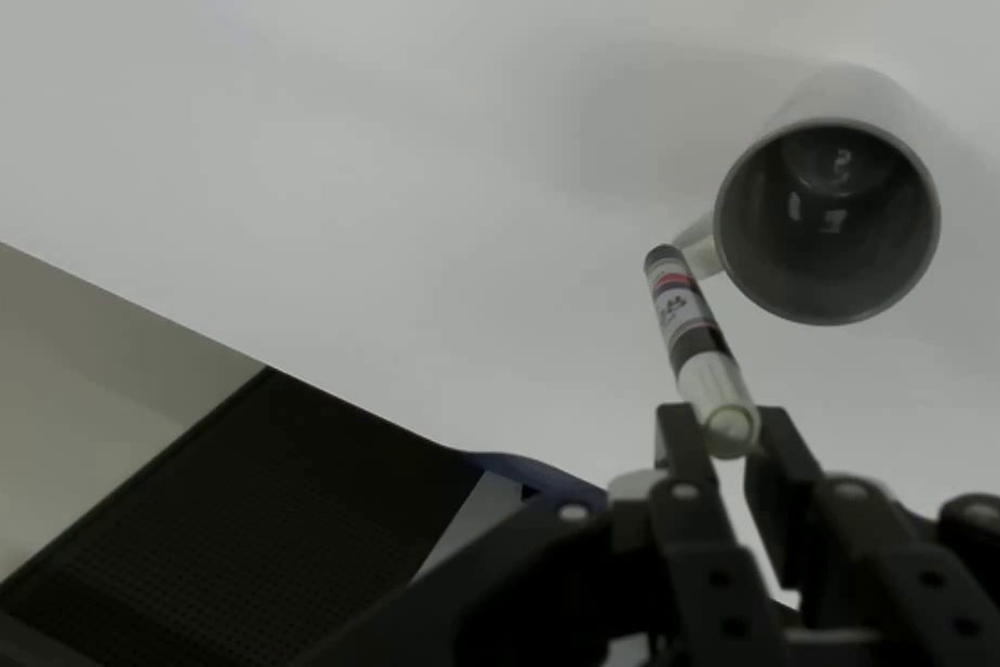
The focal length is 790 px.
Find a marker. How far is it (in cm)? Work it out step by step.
Pixel: (712, 387)
Endpoints: (671, 365), (724, 339)
Apparent size = sqrt((724 - 671)**2 + (365 - 339)**2) = 59 px
True size ~ 1.4 cm
Depth = focal length * true size / apparent size = 790 * 1.4 / 59 = 18.7 cm
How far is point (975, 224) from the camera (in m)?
0.41
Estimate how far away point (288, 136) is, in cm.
52.0
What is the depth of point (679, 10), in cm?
40.2
